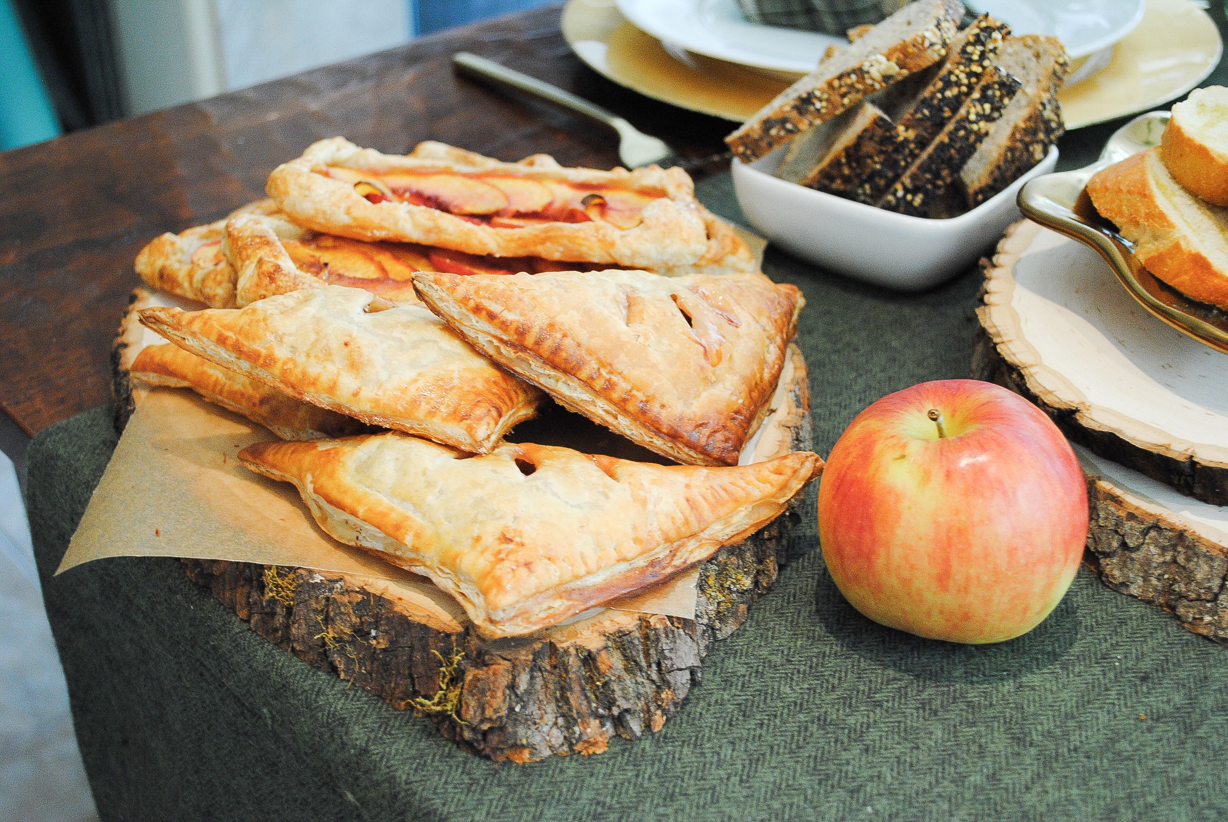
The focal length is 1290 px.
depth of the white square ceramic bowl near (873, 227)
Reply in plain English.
The white square ceramic bowl near (873, 227) is at a depth of 53.9 cm.
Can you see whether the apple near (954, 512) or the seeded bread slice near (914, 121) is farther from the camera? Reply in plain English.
Of the apple near (954, 512) and the seeded bread slice near (914, 121), the more remote from the camera is the seeded bread slice.
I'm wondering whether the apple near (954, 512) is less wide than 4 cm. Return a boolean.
False
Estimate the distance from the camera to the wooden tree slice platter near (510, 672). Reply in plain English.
Looking through the camera, the wooden tree slice platter near (510, 672) is about 37.8 cm away.
